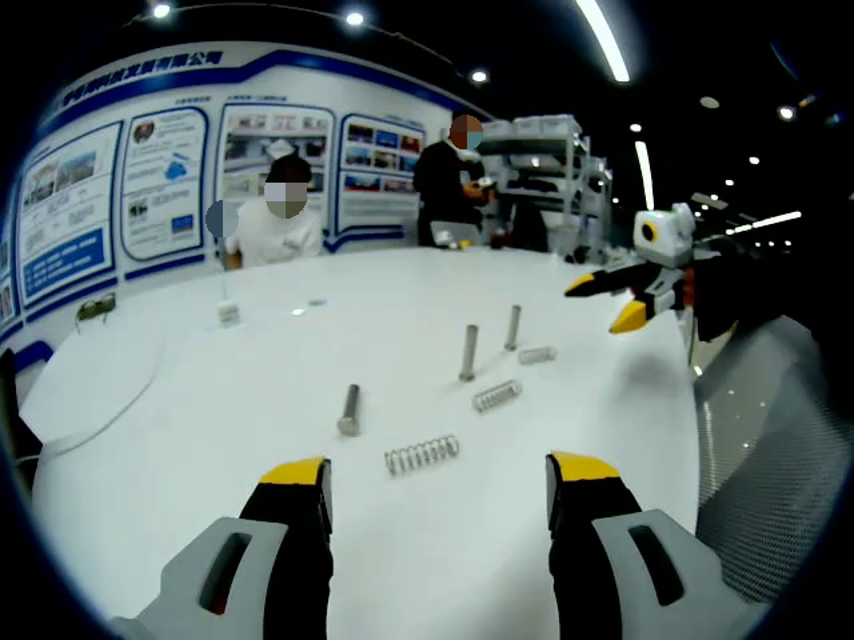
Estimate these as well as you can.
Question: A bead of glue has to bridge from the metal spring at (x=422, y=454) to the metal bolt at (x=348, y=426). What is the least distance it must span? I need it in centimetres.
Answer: 3.6

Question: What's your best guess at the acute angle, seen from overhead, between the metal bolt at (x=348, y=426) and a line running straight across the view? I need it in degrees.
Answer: 89

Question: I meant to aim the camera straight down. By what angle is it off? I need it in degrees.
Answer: 69

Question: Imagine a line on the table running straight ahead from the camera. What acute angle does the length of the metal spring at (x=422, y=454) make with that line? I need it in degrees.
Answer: 65

